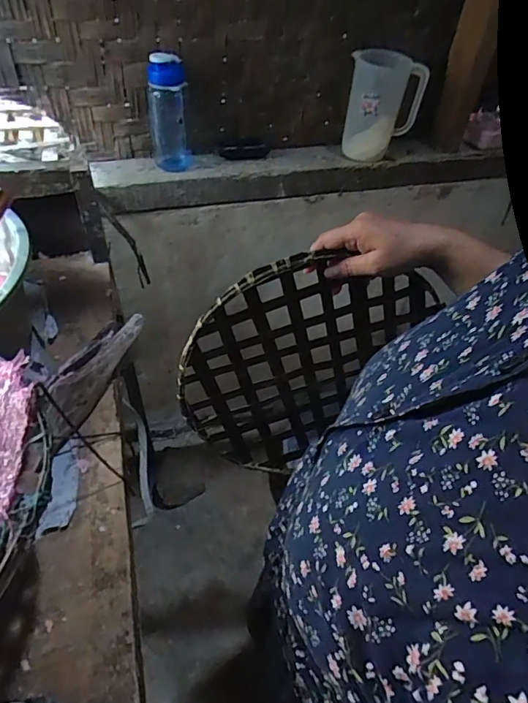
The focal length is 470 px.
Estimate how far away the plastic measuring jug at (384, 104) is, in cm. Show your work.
Opposite edges: (372, 48), (372, 161)
Actual size ≈ 23.2 cm
Size in pixels = 161 - 48 = 113 px
Depth = focal length * actual size / size in pixels = 470 * 23.2 / 113 = 96.5 cm
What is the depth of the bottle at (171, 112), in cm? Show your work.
Opposite edges: (164, 52), (171, 172)
Actual size ≈ 22.9 cm
Size in pixels = sqrt((171 - 164)^2 + (172 - 52)^2) = 120 px
Depth = focal length * actual size / size in pixels = 470 * 22.9 / 120 = 89.7 cm
